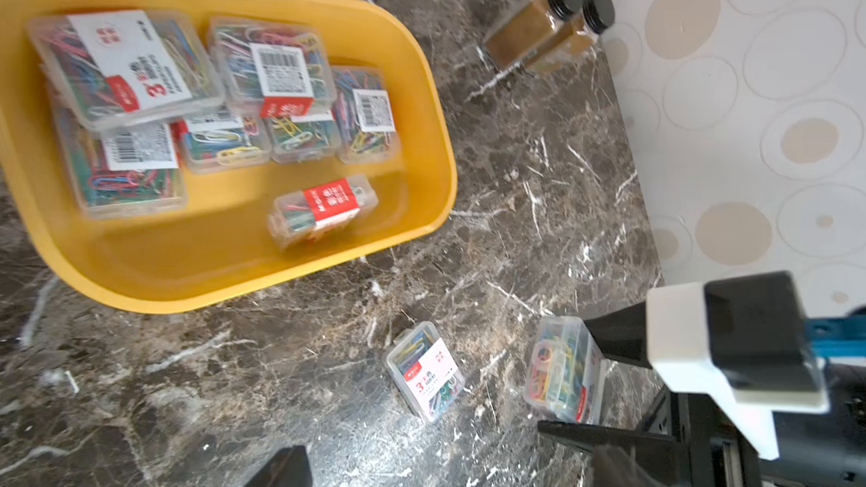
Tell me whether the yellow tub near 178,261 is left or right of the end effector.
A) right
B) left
B
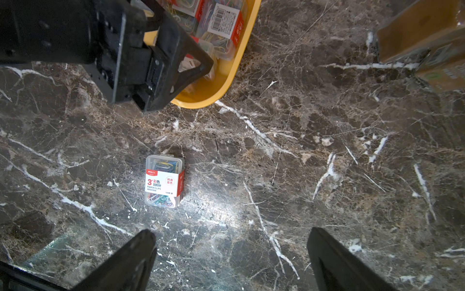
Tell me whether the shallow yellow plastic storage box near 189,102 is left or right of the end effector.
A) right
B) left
B
